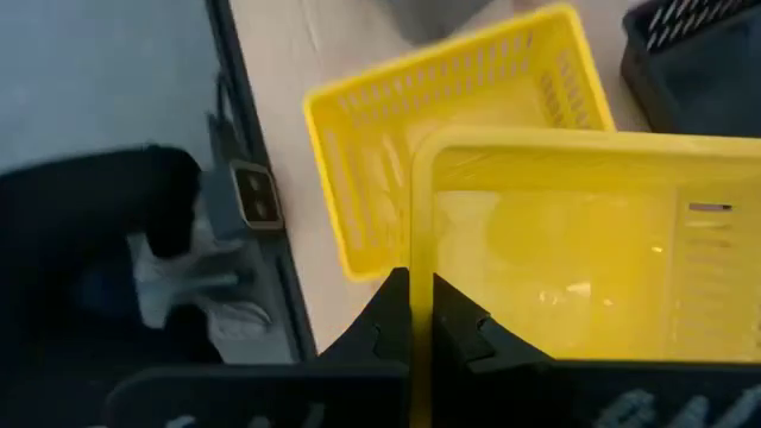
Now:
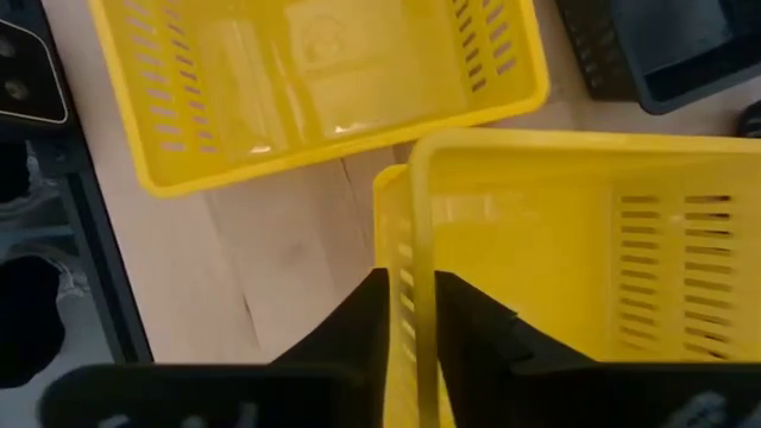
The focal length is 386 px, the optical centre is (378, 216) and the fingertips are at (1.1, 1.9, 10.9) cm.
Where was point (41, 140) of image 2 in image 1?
[265, 241]
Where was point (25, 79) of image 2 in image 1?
[264, 201]
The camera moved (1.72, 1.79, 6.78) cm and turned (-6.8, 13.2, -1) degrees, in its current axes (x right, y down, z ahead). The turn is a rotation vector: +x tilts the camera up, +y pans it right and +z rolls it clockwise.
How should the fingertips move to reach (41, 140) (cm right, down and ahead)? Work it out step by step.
Same point in image 1: (265, 241)
Lens distortion: small
Corrected for the turn = (265, 241) rotated by (6.8, -13.2, 1) degrees = (159, 192)
Shift in x = 159 − 41 = 118 px
Pixels from centre = 159 − 378 = -219 px
Depth = (focal length × move right − pixels from centre × move ahead) ÷ shift = (386 × 1.72 − (-219) × 6.78) ÷ 118 = (663.92 − (-1484.82)) ÷ 118 = 2148.74 ÷ 118 = 18.2 cm
Right of the camera ≈ -16.1 cm
Down from the camera ≈ -3.6 cm
From the fingertips = (right, down, depth) − fingertips = (-16.1, -3.6, 18.2) − (1.1, 1.9, 10.9) = (-17.2, -5.5, 7.3) cm
Is that point where the fingertips would close? no
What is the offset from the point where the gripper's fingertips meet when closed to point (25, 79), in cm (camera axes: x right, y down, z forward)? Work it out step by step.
Same point in image 1: (264, 201)
Lens distortion: small
Corrected for the turn = (264, 201) rotated by (6.8, -13.2, 1) degrees = (157, 147)
Shift in x = 157 − 25 = 132 px
Pixels from centre = 157 − 378 = -221 px
Depth = (focal length × move right − pixels from centre × move ahead) ÷ shift = (386 × 1.72 − (-221) × 6.78) ÷ 132 = (663.92 − (-1498.38)) ÷ 132 = 2162.3 ÷ 132 = 16.4 cm
Right of the camera ≈ -15.2 cm
Down from the camera ≈ -5.9 cm
From the fingertips = (right, down, depth) − fingertips = (-15.2, -5.9, 16.4) − (1.1, 1.9, 10.9) = (-16.3, -7.8, 5.5) cm
Is that point where the fingertips would close? no
